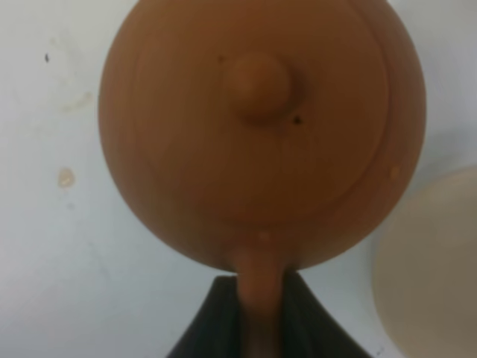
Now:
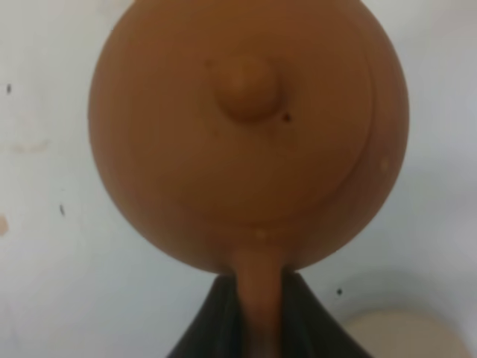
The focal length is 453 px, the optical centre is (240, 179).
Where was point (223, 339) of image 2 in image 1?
on the gripper
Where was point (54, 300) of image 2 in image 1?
[127, 236]
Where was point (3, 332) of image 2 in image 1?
[92, 272]
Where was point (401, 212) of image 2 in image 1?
[455, 68]
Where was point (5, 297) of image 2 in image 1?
[87, 242]
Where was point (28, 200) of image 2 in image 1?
[86, 154]
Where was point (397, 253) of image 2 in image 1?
[461, 115]
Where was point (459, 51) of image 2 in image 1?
out of view
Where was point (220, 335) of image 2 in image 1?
on the gripper
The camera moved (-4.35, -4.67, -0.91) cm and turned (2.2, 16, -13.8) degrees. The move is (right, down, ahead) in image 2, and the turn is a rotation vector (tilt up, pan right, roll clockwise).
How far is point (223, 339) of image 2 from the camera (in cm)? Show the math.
Same point in image 1: it moves with the camera, so can't triangulate
Depth by eye ≈ 8.5 cm
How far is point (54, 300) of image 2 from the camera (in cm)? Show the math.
Same point in image 1: (127, 236)
Lens distortion: small
Without the rotation = (127, 236) rotated by (-2.2, -16, 13.8) degrees = (-36, 213)
Shift in x = -36 - 54 = -90 px
Pixels from centre = -36 - 240 = -276 px
Depth = (focal length · move right - pixels from centre · move ahead) / shift = (453 · (-4.35) - (-276) · (-0.91)) / (-90) = (-1970.55 - 251.16) / (-90) = -2221.71 / (-90) = 24.7 cm
